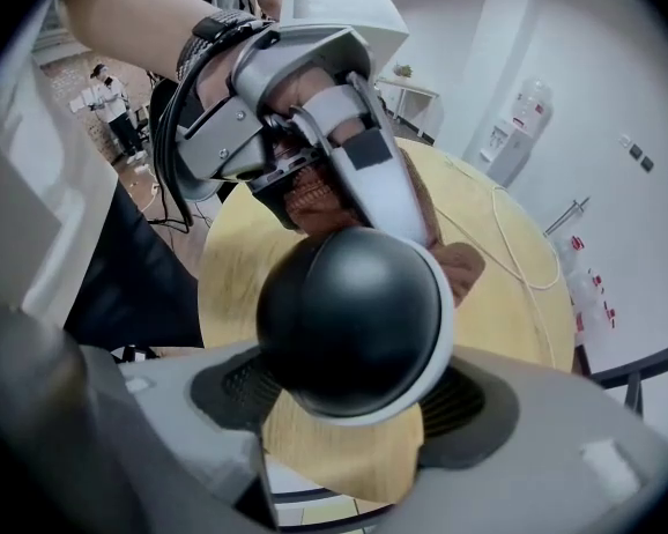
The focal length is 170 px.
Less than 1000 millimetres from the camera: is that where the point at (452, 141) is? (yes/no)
no
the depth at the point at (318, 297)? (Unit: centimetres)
8.0 centimetres
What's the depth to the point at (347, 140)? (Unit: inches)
2.6 inches
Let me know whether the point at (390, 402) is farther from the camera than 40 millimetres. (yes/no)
yes
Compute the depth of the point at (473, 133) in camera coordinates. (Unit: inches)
44.4 inches
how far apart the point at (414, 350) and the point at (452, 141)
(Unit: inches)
91.7 inches
